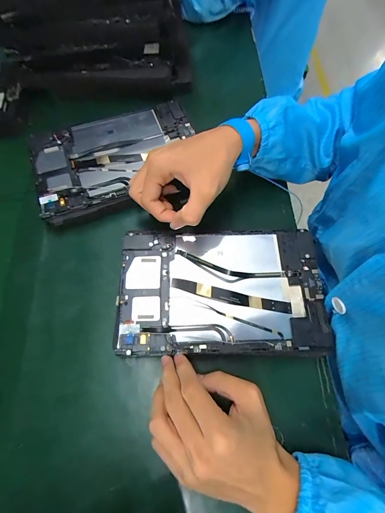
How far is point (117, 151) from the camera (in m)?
0.394
